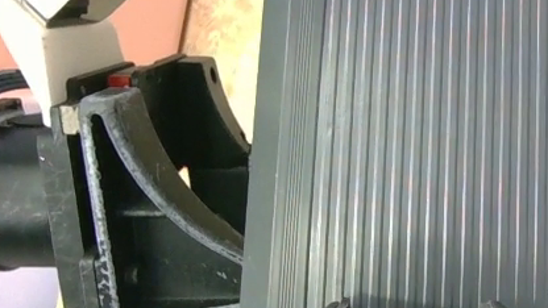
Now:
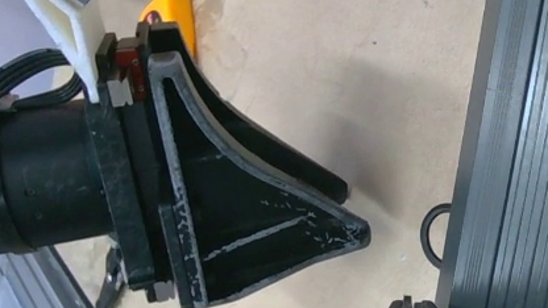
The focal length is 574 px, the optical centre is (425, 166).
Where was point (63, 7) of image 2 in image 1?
moved
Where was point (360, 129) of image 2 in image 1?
hidden
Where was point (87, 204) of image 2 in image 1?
moved
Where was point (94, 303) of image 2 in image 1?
out of view
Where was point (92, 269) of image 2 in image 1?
out of view
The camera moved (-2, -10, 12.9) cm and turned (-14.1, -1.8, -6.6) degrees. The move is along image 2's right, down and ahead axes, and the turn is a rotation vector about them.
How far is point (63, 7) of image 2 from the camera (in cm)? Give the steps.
Same point in image 1: it moved, so can't triangulate
Depth by eye: about 18.4 cm
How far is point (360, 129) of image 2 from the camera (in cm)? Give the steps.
Same point in image 1: hidden, so can't triangulate
Depth by eye: about 31.0 cm
